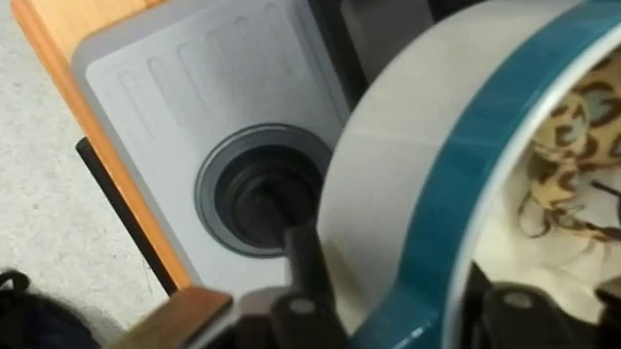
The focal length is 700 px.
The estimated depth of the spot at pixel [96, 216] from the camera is 791 millimeters.
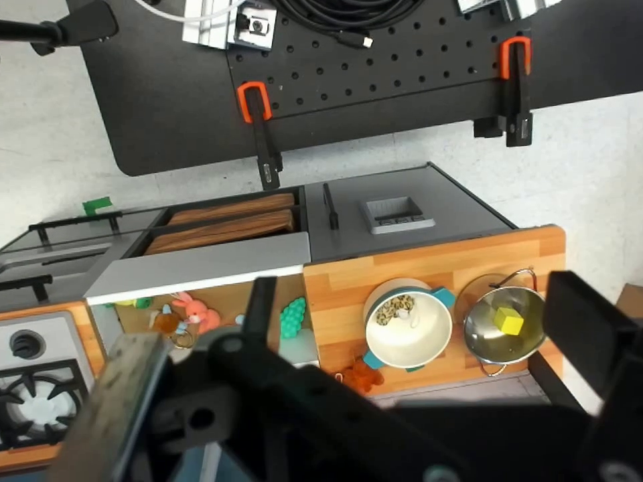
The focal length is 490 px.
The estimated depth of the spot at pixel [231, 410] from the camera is 112 millimeters.
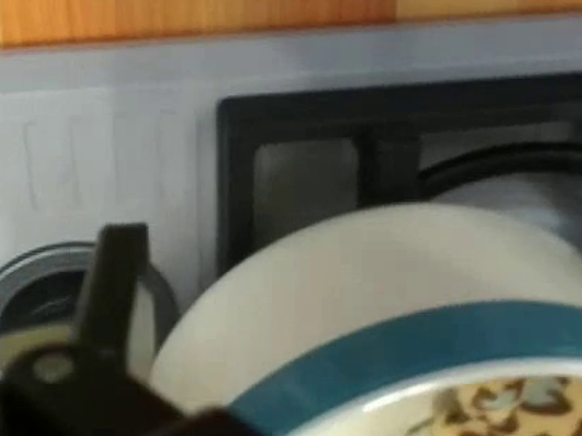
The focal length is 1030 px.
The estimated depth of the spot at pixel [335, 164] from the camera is 227 millimeters.
